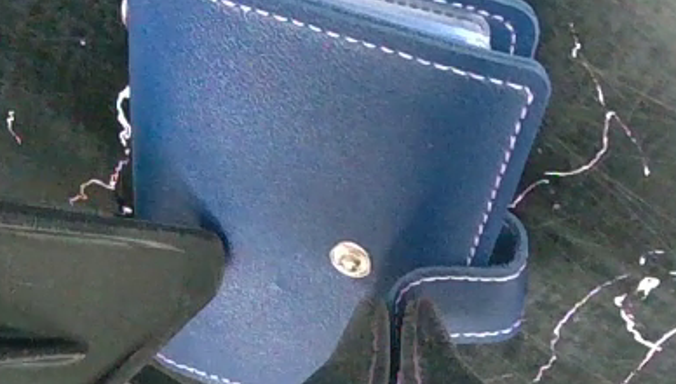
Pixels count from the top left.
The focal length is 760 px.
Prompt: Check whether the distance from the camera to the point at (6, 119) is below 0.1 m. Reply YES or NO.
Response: NO

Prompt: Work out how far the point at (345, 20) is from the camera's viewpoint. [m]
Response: 0.121 m

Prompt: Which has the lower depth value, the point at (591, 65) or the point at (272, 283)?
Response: the point at (591, 65)

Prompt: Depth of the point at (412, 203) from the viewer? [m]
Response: 0.136 m

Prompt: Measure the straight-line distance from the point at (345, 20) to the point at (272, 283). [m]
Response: 0.063 m

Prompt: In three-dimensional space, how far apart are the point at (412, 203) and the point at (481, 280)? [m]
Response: 0.020 m

